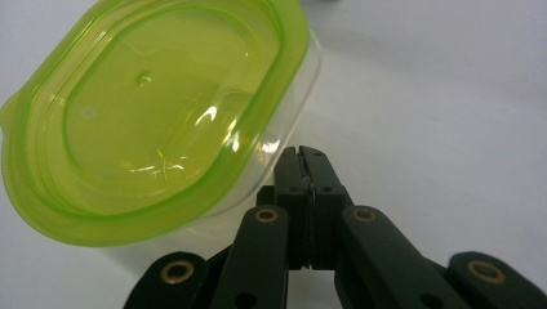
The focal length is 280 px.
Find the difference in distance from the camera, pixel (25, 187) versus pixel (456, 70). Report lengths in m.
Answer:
0.023 m
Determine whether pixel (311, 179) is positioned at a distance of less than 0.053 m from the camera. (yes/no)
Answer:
No
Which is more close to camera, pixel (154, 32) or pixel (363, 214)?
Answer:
Pixel (363, 214)
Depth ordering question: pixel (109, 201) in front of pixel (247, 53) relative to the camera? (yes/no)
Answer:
Yes
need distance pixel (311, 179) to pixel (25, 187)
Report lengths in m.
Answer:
0.170 m
